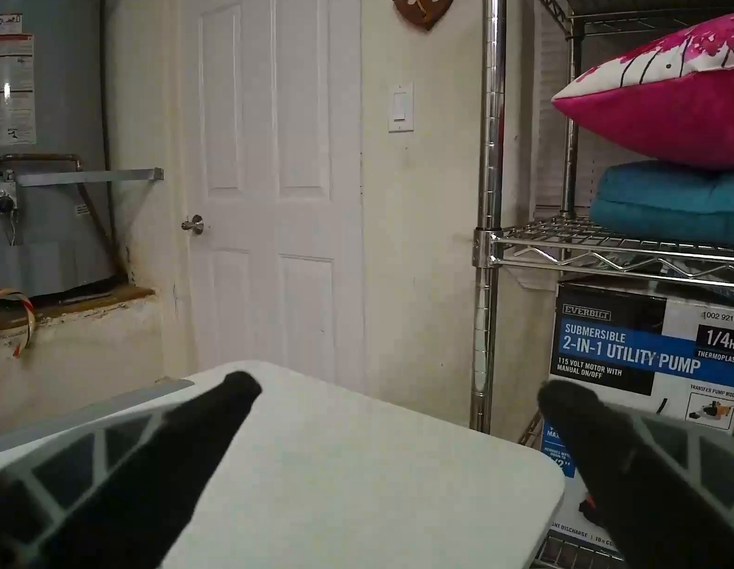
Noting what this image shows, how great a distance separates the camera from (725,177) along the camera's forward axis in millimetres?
419

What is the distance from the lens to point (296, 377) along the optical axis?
61.0 centimetres

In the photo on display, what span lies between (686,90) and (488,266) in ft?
0.84

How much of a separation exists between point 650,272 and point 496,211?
0.536 ft

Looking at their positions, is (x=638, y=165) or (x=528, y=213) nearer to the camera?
(x=638, y=165)

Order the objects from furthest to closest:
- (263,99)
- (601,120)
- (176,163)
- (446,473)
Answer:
(176,163)
(263,99)
(601,120)
(446,473)

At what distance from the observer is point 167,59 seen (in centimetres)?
153.8

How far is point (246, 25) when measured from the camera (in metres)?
1.33

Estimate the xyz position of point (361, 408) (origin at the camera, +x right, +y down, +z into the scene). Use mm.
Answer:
(-7, 142, 520)

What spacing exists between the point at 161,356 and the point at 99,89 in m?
1.09

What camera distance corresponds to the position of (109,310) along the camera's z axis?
5.329 ft

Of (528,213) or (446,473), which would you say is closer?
(446,473)

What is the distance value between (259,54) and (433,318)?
3.056ft

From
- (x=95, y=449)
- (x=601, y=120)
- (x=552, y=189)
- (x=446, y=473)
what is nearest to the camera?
(x=95, y=449)

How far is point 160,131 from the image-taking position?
1.62 metres

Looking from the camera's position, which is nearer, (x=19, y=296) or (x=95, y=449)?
(x=95, y=449)

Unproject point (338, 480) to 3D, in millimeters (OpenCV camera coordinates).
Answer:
(-25, 170, 390)

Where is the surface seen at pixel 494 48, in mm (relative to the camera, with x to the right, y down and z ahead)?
(128, -240, 436)

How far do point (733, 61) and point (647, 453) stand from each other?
17.54 inches

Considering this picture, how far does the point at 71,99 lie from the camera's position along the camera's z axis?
1538 mm

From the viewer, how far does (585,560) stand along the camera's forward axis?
1.731 ft

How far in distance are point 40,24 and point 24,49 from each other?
0.11 meters

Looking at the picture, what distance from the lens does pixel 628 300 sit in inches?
17.39
